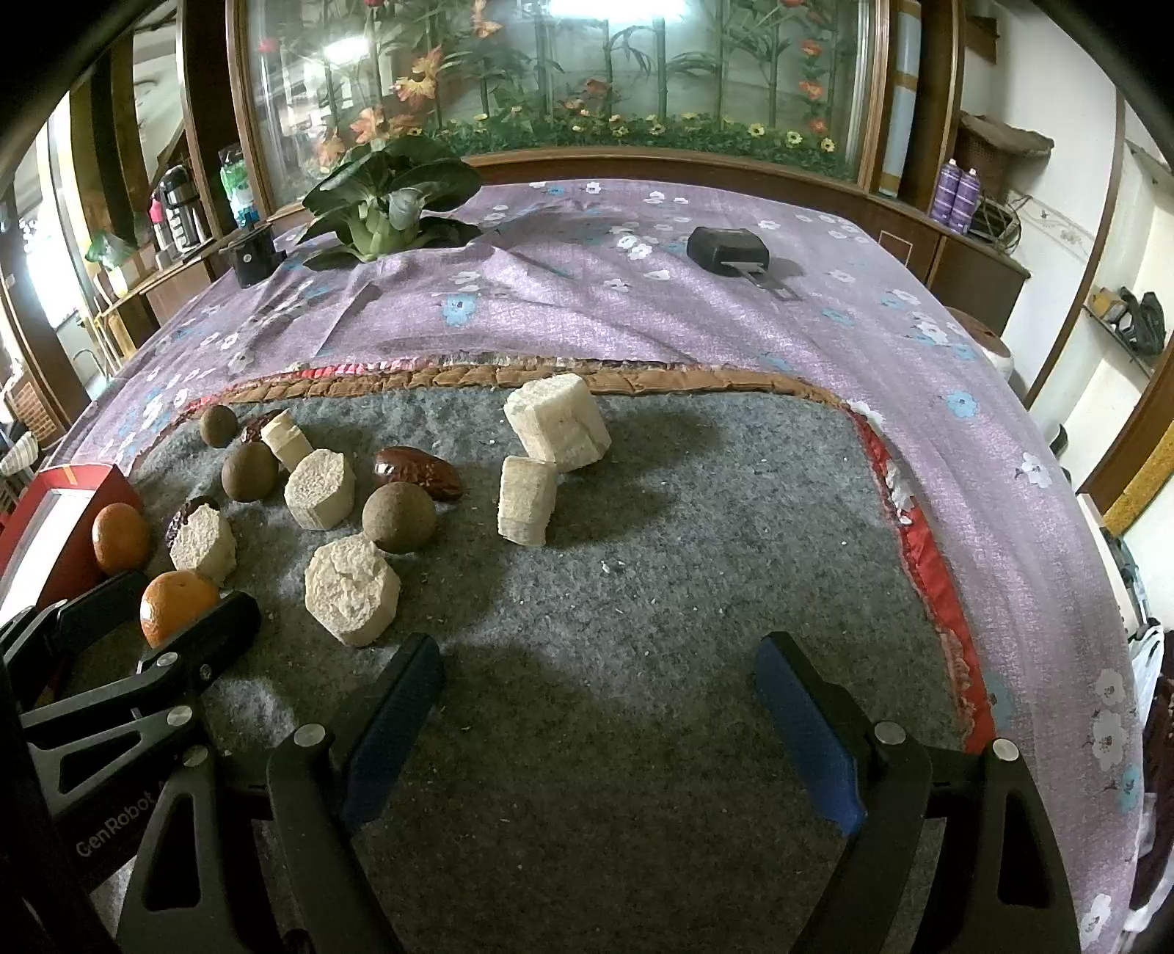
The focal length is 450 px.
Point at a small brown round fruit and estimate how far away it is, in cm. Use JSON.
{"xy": [401, 511], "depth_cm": 12.5}
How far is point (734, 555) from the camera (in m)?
0.13
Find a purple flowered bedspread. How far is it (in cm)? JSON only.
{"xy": [577, 269], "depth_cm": 27.5}
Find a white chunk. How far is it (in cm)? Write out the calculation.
Pixel: (556, 419)
Opposite edges: (522, 441), (596, 404)
Span in pixels = sqrt((596 - 522)^2 + (441 - 404)^2) = 83 px
True span: about 2.6 cm
Depth = focal length * true span / span in pixels = 450 * 2.6 / 83 = 14.1 cm
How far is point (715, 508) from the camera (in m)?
0.14
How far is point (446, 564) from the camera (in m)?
0.13
